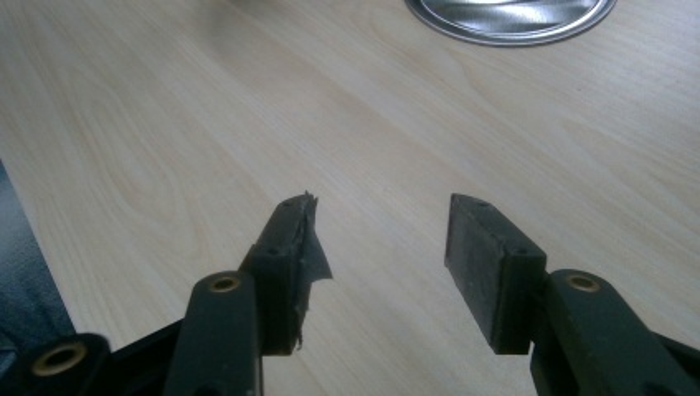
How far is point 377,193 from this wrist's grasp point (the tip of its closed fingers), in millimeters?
74

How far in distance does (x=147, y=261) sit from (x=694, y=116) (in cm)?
29.4

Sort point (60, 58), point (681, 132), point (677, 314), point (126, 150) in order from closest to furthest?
point (677, 314) → point (681, 132) → point (126, 150) → point (60, 58)

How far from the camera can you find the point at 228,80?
0.239 metres

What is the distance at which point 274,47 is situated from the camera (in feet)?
0.819

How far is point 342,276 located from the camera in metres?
0.168

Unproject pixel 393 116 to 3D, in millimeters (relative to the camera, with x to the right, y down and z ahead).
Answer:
(26, -47, 209)

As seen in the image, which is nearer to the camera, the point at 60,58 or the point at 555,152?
the point at 555,152

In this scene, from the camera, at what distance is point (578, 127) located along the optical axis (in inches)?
7.54

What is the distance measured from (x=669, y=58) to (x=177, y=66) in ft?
1.016

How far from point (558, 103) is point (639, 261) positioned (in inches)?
3.66

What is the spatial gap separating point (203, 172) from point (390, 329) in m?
0.133

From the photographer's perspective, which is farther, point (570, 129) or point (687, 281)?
point (570, 129)

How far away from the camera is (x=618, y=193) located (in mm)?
172

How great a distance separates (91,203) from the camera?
0.669ft

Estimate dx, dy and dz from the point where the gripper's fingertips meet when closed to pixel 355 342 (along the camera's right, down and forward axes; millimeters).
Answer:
(-6, 56, 41)

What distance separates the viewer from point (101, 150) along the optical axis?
0.728 ft

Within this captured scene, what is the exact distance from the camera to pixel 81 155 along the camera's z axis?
22.2 cm

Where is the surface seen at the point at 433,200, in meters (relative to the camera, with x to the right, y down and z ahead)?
(0.042, 0.001, 0.181)

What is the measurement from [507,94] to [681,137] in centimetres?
8.7

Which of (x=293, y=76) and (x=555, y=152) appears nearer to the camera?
(x=555, y=152)

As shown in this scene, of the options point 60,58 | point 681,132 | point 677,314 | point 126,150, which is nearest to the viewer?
point 677,314

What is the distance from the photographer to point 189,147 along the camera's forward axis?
0.704 feet

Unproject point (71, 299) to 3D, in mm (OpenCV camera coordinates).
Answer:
(-138, 51, 177)

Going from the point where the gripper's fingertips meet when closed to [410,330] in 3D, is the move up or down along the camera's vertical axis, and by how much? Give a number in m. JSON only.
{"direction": "down", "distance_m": 0.051}

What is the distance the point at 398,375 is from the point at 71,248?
18.1 cm

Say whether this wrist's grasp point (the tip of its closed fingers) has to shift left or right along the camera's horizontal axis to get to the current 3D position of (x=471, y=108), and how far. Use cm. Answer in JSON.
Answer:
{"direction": "right", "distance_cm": 6.1}
